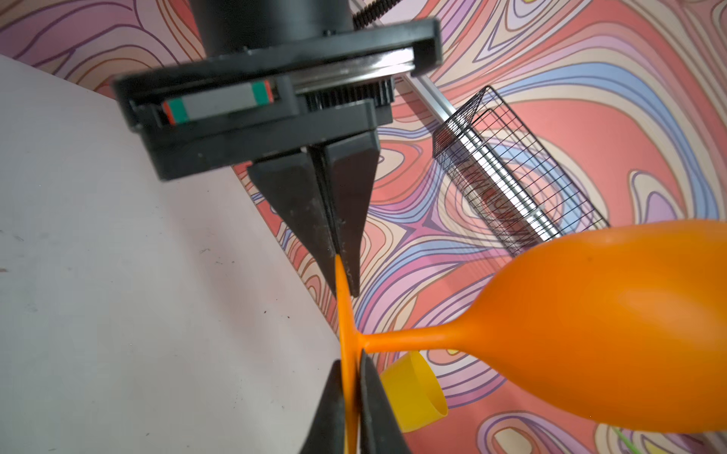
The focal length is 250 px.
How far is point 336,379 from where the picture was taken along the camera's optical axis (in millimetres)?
80

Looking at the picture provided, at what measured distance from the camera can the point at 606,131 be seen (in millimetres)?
471

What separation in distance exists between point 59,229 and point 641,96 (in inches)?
34.51

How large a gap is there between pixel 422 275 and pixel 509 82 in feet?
1.344

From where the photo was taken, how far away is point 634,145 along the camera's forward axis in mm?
460

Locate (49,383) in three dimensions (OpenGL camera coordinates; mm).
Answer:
(-230, -112, -194)

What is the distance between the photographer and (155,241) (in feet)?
1.125

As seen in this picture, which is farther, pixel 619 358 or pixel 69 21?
pixel 69 21

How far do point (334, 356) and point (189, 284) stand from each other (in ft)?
0.983

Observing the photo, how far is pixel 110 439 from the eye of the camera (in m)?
0.202

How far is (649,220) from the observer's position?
0.451 metres

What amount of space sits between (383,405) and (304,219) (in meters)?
0.060

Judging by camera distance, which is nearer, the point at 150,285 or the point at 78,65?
the point at 150,285

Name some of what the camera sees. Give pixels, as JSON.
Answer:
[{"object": "glass", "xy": [590, 334]}]

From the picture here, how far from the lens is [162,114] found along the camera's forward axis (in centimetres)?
7.0

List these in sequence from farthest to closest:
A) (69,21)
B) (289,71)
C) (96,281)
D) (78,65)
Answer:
(78,65), (69,21), (96,281), (289,71)

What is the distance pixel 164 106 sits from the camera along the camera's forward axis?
70mm

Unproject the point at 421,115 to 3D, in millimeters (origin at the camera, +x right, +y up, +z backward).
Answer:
(157, 225, -550)
